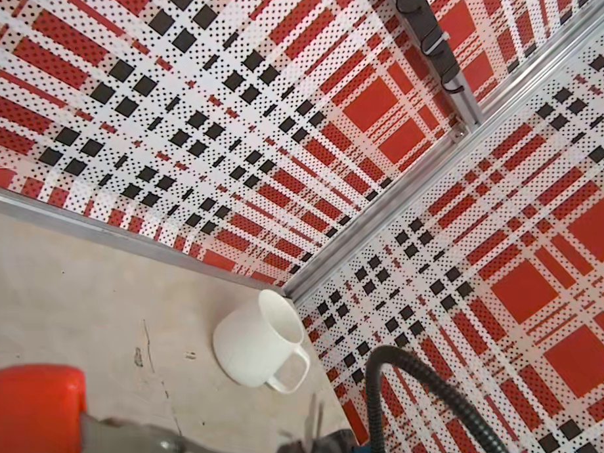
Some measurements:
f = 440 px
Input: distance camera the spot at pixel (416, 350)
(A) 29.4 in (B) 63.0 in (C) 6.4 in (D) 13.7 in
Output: (A) 29.4 in
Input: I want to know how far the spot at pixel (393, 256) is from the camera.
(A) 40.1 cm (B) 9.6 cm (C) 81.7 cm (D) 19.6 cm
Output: (C) 81.7 cm
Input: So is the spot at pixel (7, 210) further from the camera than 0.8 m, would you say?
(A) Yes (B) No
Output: (B) No
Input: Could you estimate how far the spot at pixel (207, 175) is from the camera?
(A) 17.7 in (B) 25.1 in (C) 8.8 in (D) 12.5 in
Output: (B) 25.1 in
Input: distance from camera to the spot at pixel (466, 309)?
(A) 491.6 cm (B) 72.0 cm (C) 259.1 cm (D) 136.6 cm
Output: (B) 72.0 cm
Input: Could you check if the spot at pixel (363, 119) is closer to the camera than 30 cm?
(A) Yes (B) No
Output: (B) No
